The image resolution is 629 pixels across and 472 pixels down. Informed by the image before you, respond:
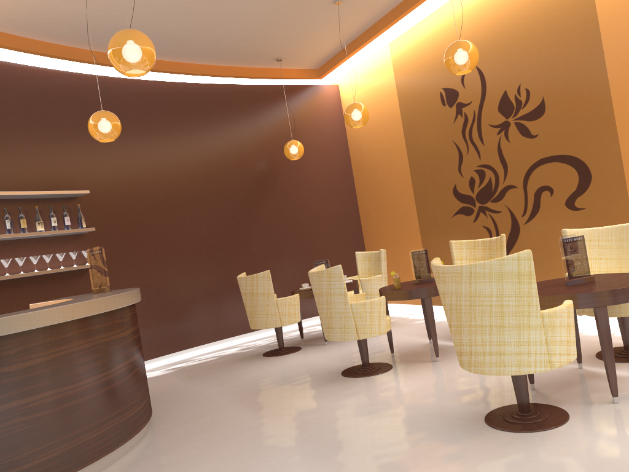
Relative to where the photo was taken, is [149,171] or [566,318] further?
[149,171]

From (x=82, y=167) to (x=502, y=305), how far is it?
5.49 metres

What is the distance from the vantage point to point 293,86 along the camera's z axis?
28.6 feet

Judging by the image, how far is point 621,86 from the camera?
4.88m

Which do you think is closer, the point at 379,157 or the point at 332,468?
the point at 332,468

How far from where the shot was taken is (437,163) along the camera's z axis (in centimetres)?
720

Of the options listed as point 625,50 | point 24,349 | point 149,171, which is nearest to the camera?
point 24,349

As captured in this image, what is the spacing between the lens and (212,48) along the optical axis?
7211mm

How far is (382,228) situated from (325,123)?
199 centimetres

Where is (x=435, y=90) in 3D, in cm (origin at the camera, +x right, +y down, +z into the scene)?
(156, -188, 705)

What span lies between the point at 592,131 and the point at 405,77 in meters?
3.00

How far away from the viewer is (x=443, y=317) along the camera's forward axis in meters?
7.19

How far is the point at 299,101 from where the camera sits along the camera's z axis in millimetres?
8756

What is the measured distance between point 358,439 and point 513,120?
4.14m

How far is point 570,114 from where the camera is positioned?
5.37 metres

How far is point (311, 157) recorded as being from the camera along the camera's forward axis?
8.77 meters

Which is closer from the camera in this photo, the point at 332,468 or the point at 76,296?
the point at 332,468

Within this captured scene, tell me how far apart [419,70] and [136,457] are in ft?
18.9

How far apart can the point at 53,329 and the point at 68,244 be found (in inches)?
132

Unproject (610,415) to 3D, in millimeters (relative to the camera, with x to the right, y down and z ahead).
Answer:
(1673, 1016, 3081)

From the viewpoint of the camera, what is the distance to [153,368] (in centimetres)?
689

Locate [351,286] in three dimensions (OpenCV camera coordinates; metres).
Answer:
(0.46, 0.62, 6.71)

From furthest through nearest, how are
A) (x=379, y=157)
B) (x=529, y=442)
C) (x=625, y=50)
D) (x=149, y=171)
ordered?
(x=379, y=157)
(x=149, y=171)
(x=625, y=50)
(x=529, y=442)
